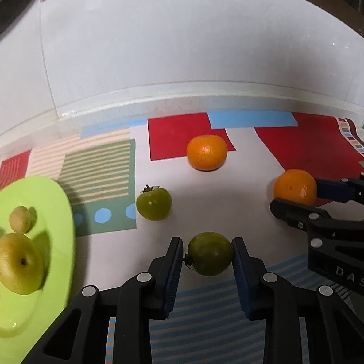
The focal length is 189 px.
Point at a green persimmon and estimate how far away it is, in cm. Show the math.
Pixel: (210, 254)
Edges: (197, 273), (221, 234)
Size in pixels = √((221 - 197)² + (273 - 234)²) = 46 px
Actual size ≈ 2.8 cm
Distance from the camera = focal length × actual size / size in pixels = 189 × 2.8 / 46 = 11.5 cm
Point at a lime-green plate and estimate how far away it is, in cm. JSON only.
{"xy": [52, 201], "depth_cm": 14.0}
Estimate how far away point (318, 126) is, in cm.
29.1
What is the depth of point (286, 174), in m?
0.15
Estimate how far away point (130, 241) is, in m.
0.14
